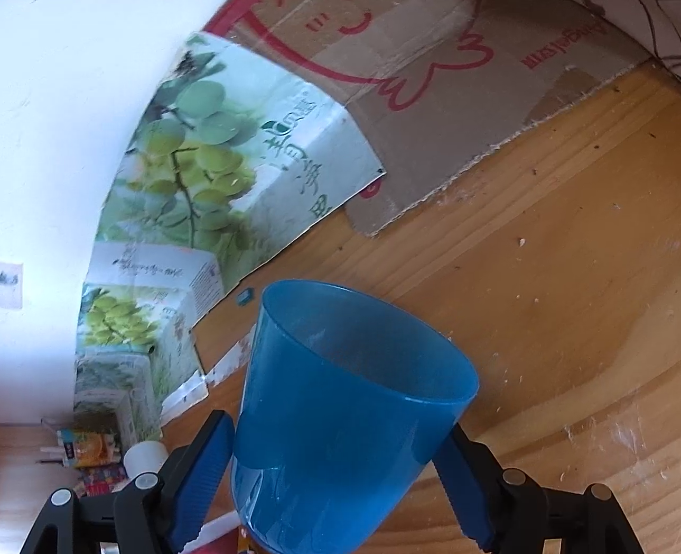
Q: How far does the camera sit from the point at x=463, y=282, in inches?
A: Approximately 5 inches
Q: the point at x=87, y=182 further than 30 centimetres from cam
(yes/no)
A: No
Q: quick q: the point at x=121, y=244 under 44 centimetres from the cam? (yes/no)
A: Yes
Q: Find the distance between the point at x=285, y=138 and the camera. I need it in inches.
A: Approximately 7 inches
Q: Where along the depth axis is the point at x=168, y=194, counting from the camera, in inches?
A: Approximately 7 inches
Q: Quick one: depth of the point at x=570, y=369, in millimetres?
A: Approximately 94 millimetres
